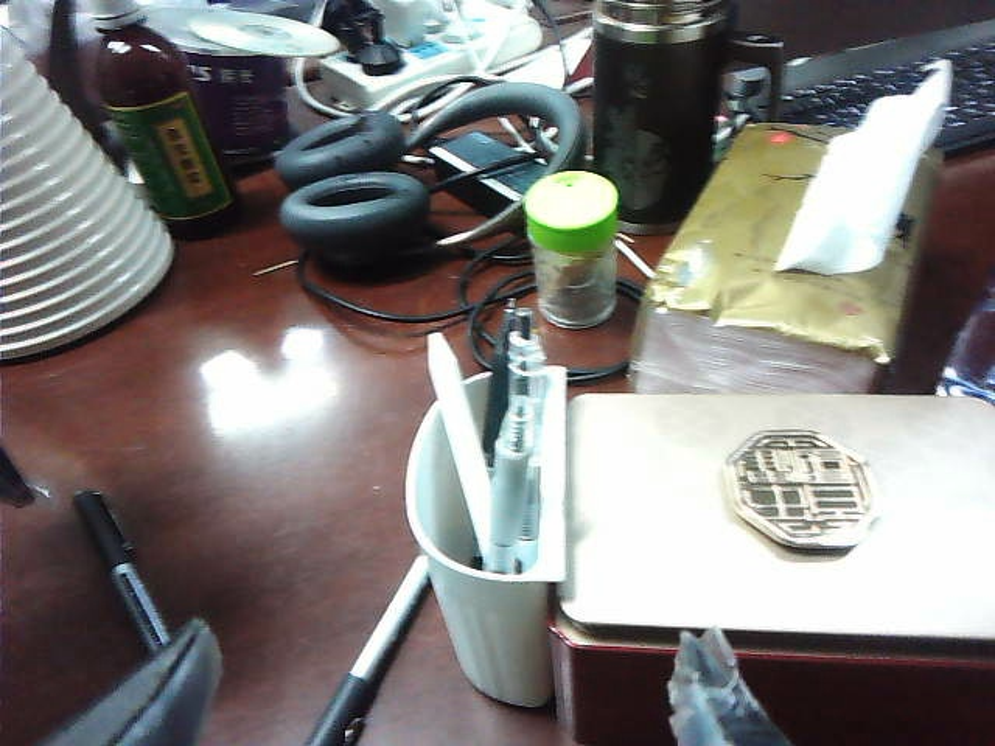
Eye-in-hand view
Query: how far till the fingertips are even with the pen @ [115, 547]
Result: 190 millimetres
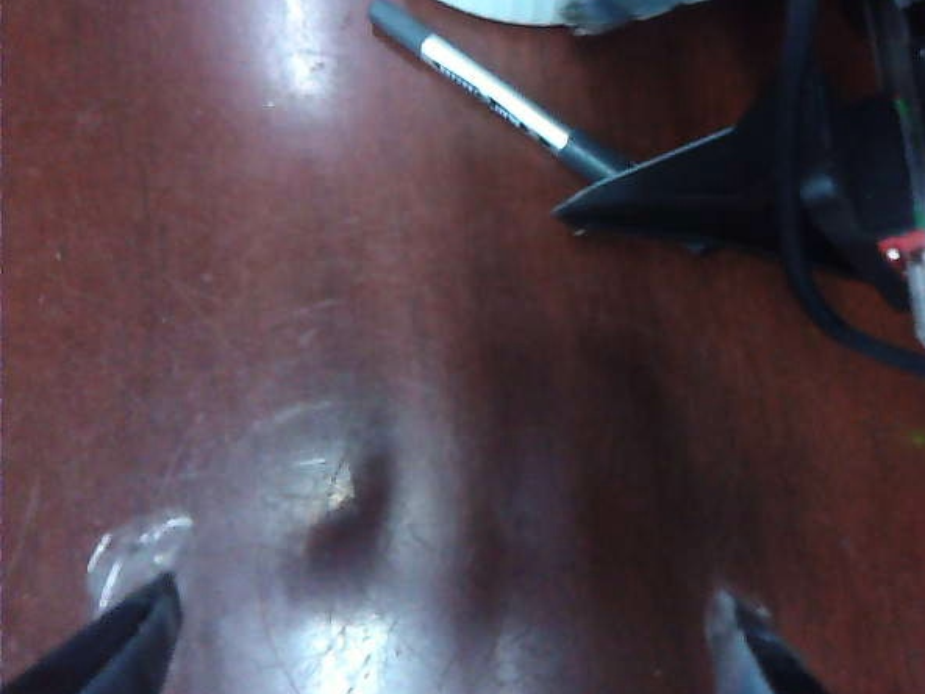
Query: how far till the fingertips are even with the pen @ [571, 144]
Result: 150 millimetres
